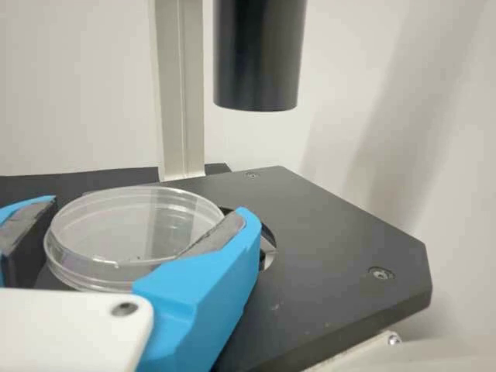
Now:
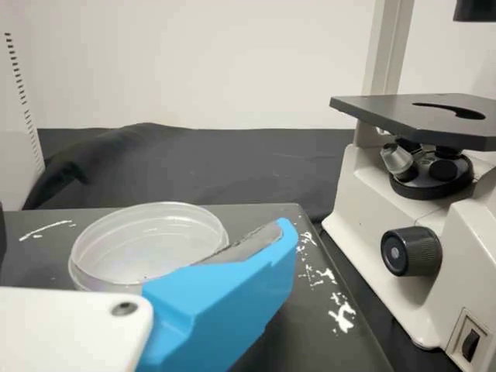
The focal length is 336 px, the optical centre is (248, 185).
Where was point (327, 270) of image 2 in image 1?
moved
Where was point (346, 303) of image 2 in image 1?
moved
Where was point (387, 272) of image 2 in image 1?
out of view
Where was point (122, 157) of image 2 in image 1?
out of view
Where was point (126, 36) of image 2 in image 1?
out of view
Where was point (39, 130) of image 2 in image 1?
out of view
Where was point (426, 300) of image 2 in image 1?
out of view
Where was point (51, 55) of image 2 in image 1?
out of view
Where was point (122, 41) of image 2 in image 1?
out of view
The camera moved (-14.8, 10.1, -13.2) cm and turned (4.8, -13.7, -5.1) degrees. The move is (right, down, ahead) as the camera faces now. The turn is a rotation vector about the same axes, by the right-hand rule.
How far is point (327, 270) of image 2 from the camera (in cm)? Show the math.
In image 1: it moved, so can't triangulate
Depth ≈ 20.1 cm
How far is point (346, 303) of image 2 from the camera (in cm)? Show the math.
In image 1: it moved, so can't triangulate
Depth ≈ 17.6 cm
